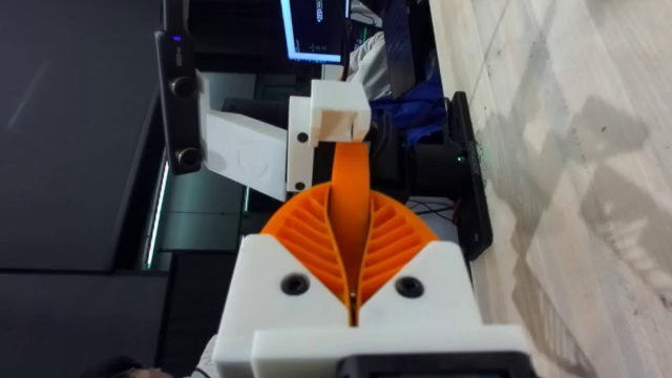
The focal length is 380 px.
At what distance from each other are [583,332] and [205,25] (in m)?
3.317

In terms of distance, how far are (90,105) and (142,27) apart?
0.696m

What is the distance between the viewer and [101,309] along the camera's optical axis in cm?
209.4

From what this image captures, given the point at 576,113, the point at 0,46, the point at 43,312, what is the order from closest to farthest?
1. the point at 576,113
2. the point at 43,312
3. the point at 0,46

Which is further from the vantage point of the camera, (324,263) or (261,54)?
(261,54)

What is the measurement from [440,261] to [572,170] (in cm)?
19.4

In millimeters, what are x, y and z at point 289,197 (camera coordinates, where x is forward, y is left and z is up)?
(311, 42, -12)

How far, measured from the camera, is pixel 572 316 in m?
0.258

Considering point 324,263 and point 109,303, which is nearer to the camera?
point 324,263

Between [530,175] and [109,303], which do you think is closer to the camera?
[530,175]

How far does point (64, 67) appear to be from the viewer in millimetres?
2621

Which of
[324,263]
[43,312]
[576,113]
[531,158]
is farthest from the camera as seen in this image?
[43,312]

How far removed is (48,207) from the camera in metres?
2.304

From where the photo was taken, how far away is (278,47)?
10.000 ft

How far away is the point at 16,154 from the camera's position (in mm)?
2393

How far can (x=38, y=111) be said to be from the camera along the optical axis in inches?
98.46

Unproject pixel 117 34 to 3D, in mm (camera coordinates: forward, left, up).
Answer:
(2751, 1603, 1074)

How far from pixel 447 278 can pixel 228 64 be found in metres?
3.340

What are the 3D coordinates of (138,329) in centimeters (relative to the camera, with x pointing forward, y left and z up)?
(207.0, 109.2, -78.7)

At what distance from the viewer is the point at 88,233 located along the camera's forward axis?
2.273m

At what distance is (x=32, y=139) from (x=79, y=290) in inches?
41.83

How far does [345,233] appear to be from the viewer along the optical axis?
15.1 cm

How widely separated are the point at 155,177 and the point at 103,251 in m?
0.642
